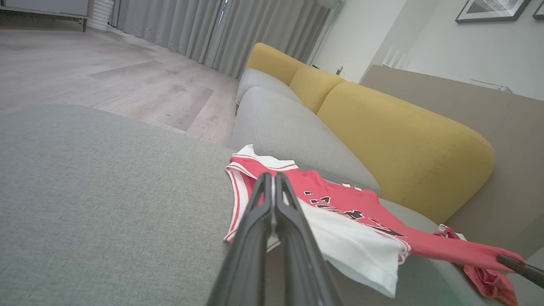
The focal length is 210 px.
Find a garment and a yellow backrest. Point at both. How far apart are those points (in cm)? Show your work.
Garment: pixel (354, 203), depth ≈ 45.5 cm
Yellow backrest: pixel (427, 157), depth ≈ 74.2 cm
Difference in the image plane ≈ 40.2 cm
Depth difference = 74.2 - 45.5 = 28.7 cm
Straight-line distance = sqrt(difference in the image plane^2 + depth difference^2) = sqrt(40.2^2 + 28.7^2) = 49.4 cm
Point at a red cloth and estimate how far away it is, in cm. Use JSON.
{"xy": [494, 284], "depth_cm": 36.1}
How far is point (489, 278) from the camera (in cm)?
36.8
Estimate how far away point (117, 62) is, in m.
1.729
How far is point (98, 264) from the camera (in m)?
0.169
